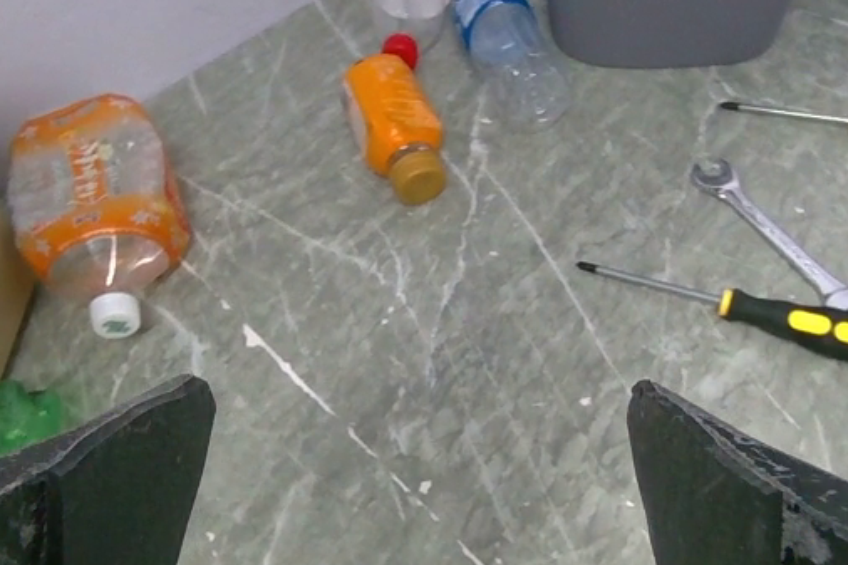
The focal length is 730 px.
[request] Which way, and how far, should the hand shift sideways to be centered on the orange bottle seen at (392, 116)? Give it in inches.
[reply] 1.5 in to the left
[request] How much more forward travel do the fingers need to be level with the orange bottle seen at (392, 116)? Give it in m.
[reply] 0.367 m
